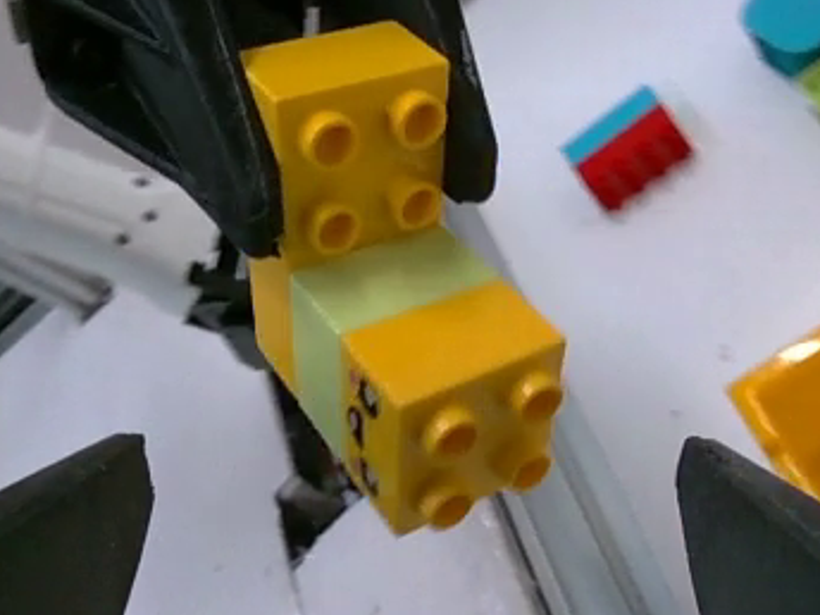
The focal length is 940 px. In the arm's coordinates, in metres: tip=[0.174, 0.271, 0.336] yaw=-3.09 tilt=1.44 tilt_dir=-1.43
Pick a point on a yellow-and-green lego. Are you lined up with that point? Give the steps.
Yellow-and-green lego: at (418, 361)
Where the gripper would land if it went straight down: (410, 456)
Gap right in the picture ≈ 0.008 m
Gap up in the picture ≈ 0.011 m
Picture right, in the arm's axes = (cos(yaw), sin(yaw)) = (cos(-3.09), sin(-3.09)) = (-0.999, -0.052)
Picture up, in the arm's axes = (-sin(yaw), cos(yaw)) = (0.052, -0.999)
Move = gap right * picture right + gap up * picture up = 0.008 * (-0.999, -0.052) + 0.011 * (0.052, -0.999) = (-0.007, -0.011) m
New position = tip + move = (0.174, 0.271) + (-0.007, -0.011) = (0.167, 0.260) m
Length of the move = sqrt((-0.007)^2 + (-0.011)^2) = 0.013 m
Lined up (within 0.02 m)? 0.013 < 0.02, so yes
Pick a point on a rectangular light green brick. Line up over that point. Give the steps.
Rectangular light green brick: at (382, 282)
Where the gripper would land if it went straight down: (410, 456)
Gap right in the picture ≈ -0.001 m
Gap up in the picture ≈ 0.029 m
Picture right, in the arm's axes = (cos(yaw), sin(yaw)) = (cos(-3.09), sin(-3.09)) = (-0.999, -0.052)
Picture up, in the arm's axes = (-sin(yaw), cos(yaw)) = (0.052, -0.999)
Move = gap right * picture right + gap up * picture up = -0.001 * (-0.999, -0.052) + 0.029 * (0.052, -0.999) = (0.003, -0.029) m
New position = tip + move = (0.174, 0.271) + (0.003, -0.029) = (0.177, 0.242) m
Length of the move = sqrt(0.003^2 + (-0.029)^2) = 0.029 m
Lined up to begin with (within 0.02 m)? 0.029 >= 0.02, so no
